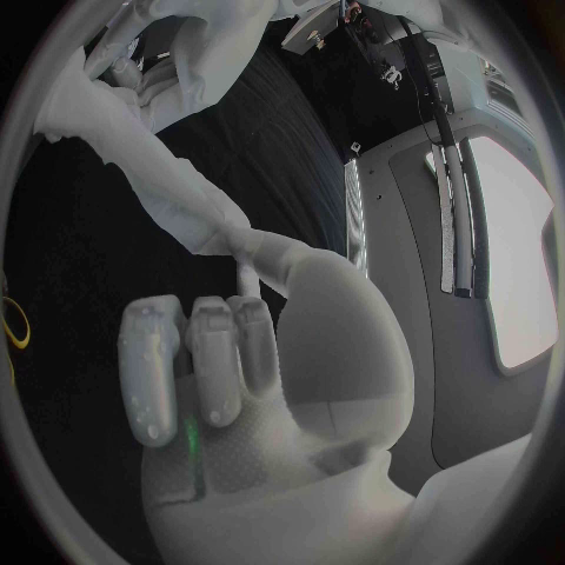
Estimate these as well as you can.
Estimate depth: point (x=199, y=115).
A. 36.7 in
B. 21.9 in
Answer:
B
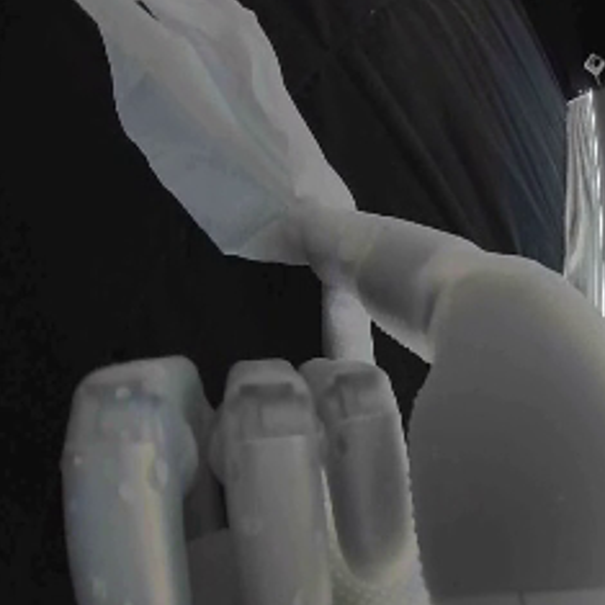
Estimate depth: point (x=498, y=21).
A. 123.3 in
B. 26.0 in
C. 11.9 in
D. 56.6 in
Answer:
D
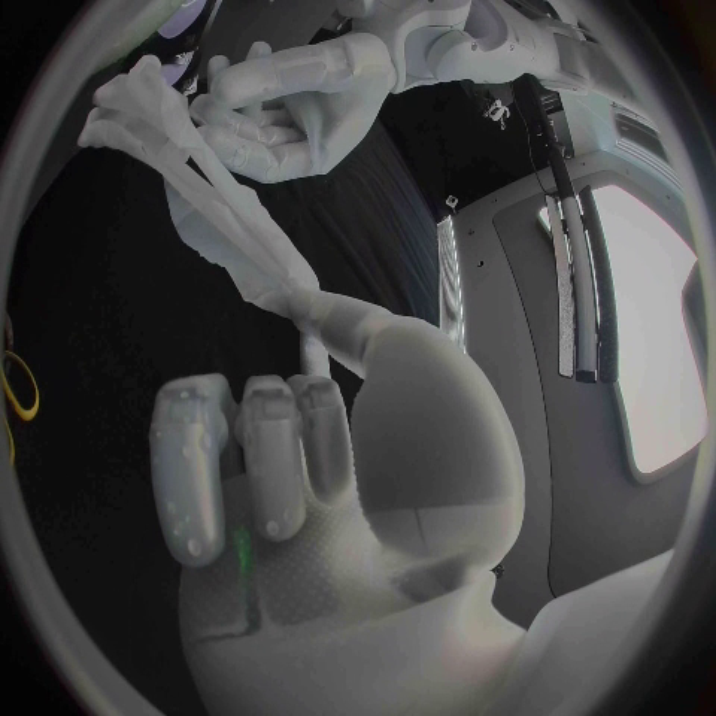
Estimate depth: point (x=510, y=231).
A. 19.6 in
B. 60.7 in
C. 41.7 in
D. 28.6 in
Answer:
B
